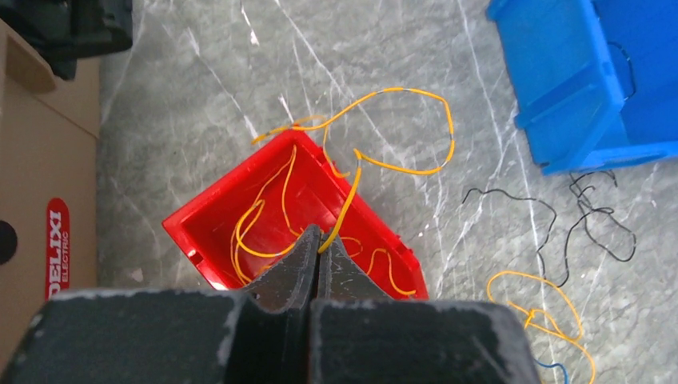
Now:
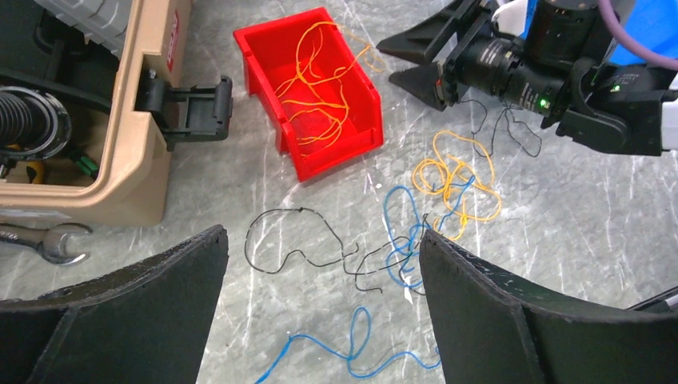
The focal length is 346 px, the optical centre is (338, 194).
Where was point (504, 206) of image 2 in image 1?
[593, 353]
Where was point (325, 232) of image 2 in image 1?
out of view
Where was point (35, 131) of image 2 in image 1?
out of view
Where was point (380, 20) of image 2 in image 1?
[383, 89]
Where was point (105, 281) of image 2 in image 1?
on the gripper
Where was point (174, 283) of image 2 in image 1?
on the gripper
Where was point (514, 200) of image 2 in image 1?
[606, 339]
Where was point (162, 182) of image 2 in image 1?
out of view
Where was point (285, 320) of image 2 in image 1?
out of view
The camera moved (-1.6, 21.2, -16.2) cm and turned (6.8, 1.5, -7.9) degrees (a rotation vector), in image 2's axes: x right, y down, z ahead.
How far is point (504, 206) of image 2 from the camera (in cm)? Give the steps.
Same point in image 1: (593, 353)
Lens distortion: small
Corrected for the turn = (593, 353) rotated by (-6.8, -1.5, 7.9) degrees = (568, 438)
Disparity in y = 438 − 206 = 232 px
Pixels from centre = 438 − 194 = 244 px
Depth = (focal length × move down − pixels from centre × move ahead) ÷ disparity = (346 × 21.2 − 244 × (-16.2)) ÷ 232 = (7335.2 − (-3952.8)) ÷ 232 = 11288 ÷ 232 = 48.7 cm
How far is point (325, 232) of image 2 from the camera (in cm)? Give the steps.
Same point in image 1: out of view, so can't triangulate
Estimated depth ≈ 42.1 cm
